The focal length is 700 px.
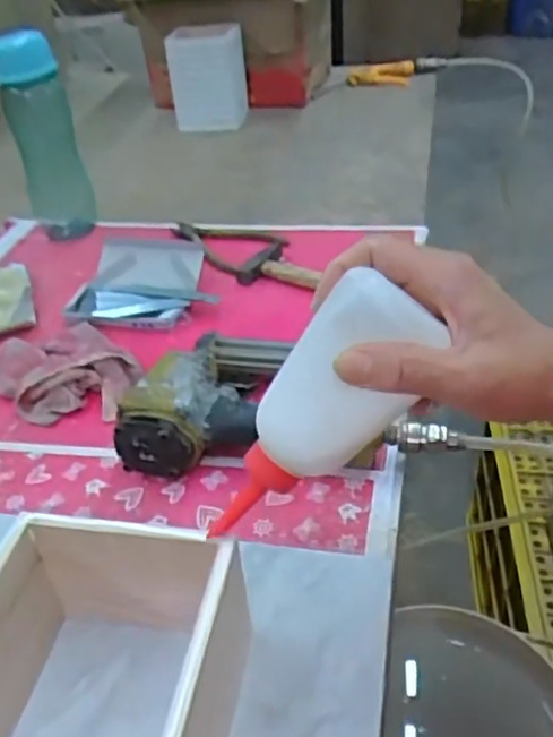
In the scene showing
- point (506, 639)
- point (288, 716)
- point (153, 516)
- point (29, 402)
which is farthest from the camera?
point (506, 639)

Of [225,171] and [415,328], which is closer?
[415,328]

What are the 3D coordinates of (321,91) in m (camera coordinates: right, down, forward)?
(0.086, -0.524, 1.317)

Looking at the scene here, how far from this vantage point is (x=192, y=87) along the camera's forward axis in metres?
1.165

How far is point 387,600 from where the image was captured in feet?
1.416

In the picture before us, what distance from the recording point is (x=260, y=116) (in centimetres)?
124.5

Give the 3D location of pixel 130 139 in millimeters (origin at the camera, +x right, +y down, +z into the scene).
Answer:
(-292, -457, 1390)

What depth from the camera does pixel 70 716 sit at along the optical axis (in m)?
0.381

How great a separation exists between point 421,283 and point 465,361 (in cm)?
4.7

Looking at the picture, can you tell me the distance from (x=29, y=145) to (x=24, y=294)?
0.703 feet

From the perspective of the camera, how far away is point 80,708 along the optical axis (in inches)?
15.11

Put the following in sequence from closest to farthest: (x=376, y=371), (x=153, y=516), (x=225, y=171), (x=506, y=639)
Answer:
(x=376, y=371) < (x=153, y=516) < (x=506, y=639) < (x=225, y=171)

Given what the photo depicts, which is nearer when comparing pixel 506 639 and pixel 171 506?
pixel 171 506

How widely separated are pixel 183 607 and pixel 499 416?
0.209m

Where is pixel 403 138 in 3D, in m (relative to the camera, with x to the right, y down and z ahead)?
(0.199, -0.361, 1.096)

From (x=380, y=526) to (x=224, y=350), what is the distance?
21.7 cm

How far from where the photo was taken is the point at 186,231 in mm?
883

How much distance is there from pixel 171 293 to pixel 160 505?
294 millimetres

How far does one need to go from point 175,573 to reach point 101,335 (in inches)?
14.46

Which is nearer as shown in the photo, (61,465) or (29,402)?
(61,465)

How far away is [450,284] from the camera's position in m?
0.332

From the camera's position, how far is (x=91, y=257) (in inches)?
33.27

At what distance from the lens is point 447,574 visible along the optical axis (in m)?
1.275
